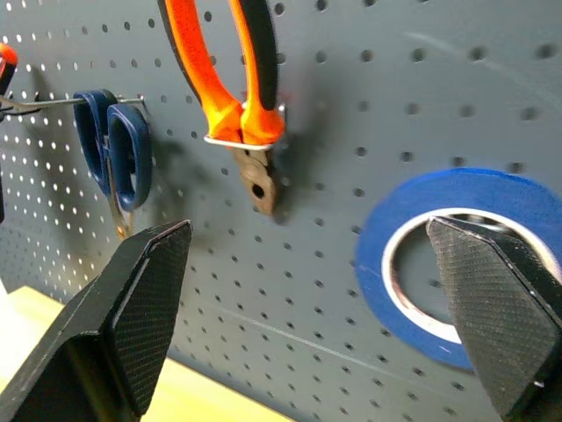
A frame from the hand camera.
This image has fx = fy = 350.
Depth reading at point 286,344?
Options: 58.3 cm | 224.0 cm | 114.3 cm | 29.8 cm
29.8 cm
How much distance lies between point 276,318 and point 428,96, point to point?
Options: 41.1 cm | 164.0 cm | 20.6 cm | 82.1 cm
20.6 cm
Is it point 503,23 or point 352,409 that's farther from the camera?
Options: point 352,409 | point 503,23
point 352,409
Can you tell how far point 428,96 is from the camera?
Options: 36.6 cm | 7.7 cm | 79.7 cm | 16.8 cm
16.8 cm
